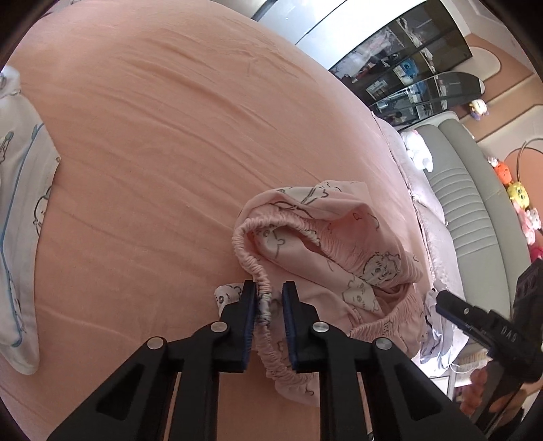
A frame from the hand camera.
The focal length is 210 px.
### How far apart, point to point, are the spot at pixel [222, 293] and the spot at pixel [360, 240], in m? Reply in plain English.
The real-world distance between the spot at pixel [222, 293] and the spot at pixel [360, 240] is approximately 0.103 metres.

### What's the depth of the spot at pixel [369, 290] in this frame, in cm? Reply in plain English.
Relative to the camera, the spot at pixel [369, 290] sits at a depth of 15.3 centimetres.

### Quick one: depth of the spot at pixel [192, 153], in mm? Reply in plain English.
The camera sees the spot at pixel [192, 153] at a depth of 164 millimetres.

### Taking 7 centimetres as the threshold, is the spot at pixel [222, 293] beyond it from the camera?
yes

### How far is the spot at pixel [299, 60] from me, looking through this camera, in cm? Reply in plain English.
The estimated depth of the spot at pixel [299, 60] from the camera is 54.0 centimetres.

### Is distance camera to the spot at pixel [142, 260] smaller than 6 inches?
yes

